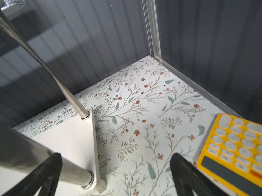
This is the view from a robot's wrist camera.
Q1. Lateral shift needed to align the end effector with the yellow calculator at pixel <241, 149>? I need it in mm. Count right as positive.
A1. 230

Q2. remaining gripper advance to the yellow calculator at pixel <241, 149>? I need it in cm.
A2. 7.5

